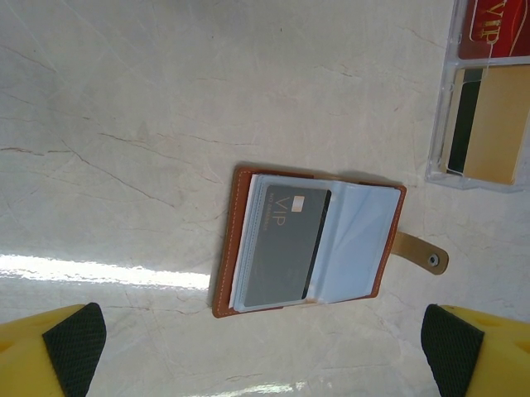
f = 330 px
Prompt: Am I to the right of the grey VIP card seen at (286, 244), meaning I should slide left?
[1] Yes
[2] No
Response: [2] No

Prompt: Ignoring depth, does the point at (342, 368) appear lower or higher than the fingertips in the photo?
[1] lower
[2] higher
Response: [1] lower

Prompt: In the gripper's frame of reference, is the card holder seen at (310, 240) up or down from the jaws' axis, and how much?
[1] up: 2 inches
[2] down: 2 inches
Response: [2] down: 2 inches

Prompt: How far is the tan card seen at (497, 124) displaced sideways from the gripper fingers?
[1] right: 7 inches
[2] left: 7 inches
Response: [1] right: 7 inches

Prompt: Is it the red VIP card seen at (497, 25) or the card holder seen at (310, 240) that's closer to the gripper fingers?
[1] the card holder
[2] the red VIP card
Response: [1] the card holder

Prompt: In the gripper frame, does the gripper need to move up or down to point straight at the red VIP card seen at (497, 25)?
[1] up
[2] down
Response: [1] up

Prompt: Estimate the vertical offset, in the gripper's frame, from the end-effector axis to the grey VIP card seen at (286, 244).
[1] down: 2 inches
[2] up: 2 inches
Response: [1] down: 2 inches

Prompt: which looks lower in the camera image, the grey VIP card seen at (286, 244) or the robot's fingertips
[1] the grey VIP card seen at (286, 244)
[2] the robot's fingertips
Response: [2] the robot's fingertips

